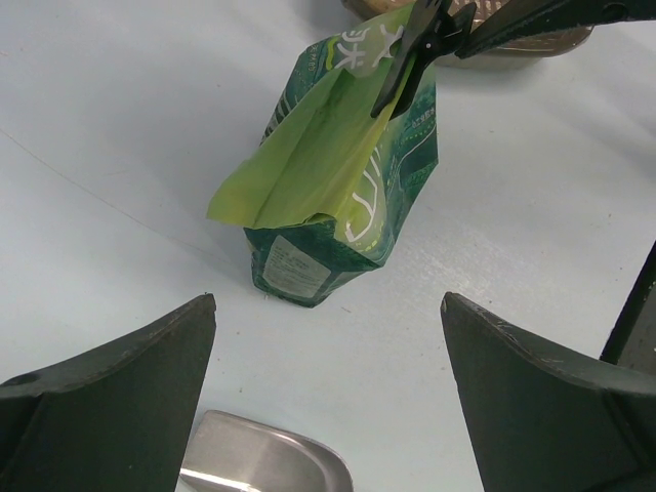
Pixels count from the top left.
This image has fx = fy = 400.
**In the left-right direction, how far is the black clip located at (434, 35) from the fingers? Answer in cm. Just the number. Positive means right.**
5.4

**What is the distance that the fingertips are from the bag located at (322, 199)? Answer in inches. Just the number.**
1.8

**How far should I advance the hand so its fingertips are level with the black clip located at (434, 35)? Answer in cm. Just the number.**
12.9

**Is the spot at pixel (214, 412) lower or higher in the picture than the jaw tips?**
lower

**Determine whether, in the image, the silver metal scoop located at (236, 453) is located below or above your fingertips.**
below

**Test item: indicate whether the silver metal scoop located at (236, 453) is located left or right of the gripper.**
left

